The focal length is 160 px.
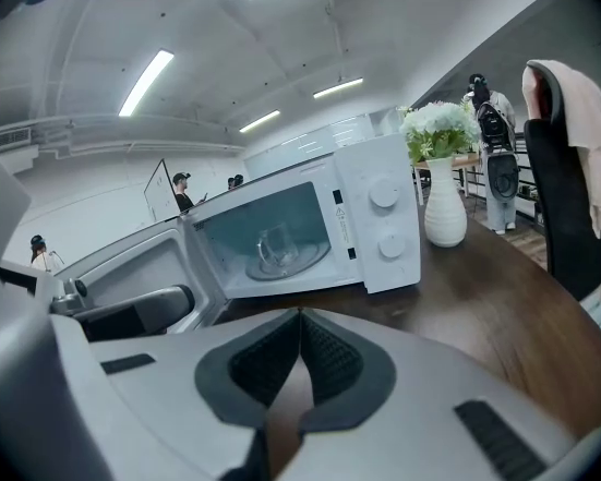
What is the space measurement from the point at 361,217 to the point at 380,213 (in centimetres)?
2.7

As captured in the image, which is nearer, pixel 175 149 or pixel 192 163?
pixel 175 149

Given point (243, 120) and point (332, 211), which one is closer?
point (332, 211)

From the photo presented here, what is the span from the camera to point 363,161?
0.194 metres

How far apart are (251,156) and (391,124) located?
4570mm

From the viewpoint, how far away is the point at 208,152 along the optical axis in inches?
167.06

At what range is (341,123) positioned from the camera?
4.052 m

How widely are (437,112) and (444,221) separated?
0.223 meters

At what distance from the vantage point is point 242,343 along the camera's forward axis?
6.8 cm

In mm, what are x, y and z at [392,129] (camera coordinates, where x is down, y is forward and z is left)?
(-3135, 3720, -2617)

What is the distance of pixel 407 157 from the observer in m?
0.179

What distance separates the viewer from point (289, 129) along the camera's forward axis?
447.5 centimetres

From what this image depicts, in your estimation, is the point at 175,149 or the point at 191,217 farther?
the point at 175,149

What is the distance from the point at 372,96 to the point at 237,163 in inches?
193.77

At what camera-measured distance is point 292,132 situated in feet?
14.760

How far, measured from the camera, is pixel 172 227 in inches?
11.43

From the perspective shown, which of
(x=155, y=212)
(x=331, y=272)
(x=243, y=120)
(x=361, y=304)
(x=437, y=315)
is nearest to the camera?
(x=437, y=315)

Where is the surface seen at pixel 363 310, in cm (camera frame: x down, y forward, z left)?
(12.0, 26.1, -10.7)

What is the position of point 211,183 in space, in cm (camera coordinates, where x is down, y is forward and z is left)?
(-161.4, 425.4, 259.8)

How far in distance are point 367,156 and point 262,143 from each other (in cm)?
580.6

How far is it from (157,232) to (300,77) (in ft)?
16.982

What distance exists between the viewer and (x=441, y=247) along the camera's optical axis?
0.317 metres

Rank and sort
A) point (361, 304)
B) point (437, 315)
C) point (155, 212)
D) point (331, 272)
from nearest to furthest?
point (437, 315)
point (361, 304)
point (331, 272)
point (155, 212)
